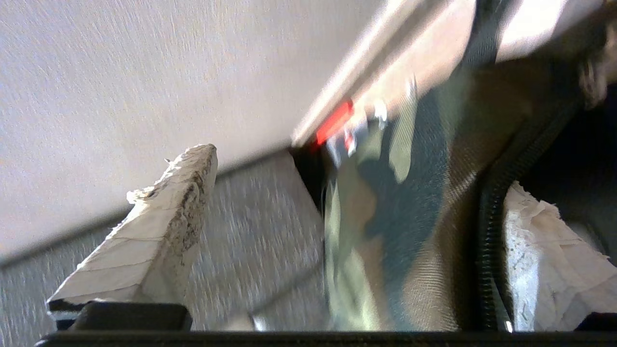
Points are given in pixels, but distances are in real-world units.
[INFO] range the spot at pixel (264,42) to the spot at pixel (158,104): 12.2 cm.
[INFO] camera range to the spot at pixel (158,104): 30.9 cm.
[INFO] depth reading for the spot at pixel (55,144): 29.4 cm.
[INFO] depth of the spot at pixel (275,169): 65.6 cm.
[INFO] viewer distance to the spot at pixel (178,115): 34.9 cm.
